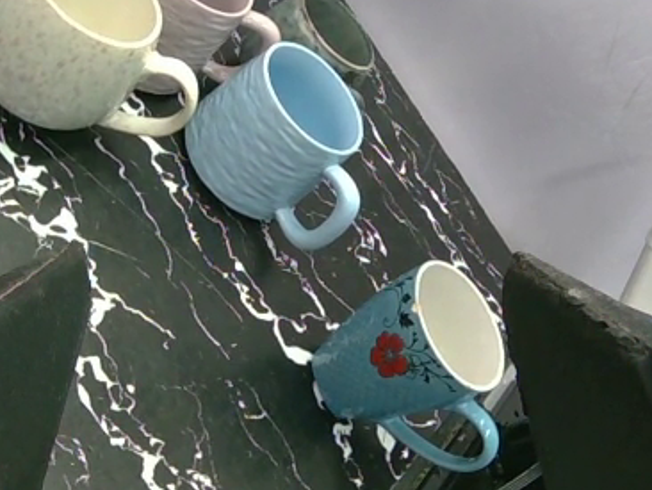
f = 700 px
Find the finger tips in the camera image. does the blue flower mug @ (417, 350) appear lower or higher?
lower
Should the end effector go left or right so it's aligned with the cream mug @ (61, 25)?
left
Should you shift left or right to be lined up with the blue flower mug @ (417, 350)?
right
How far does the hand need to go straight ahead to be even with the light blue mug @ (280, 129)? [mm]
224 mm
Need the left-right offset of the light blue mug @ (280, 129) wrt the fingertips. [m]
left 0.013 m
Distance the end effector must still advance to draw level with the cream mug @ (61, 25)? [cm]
19.6 cm
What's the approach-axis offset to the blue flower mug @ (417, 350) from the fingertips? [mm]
95 mm
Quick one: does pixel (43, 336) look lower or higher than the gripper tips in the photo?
lower
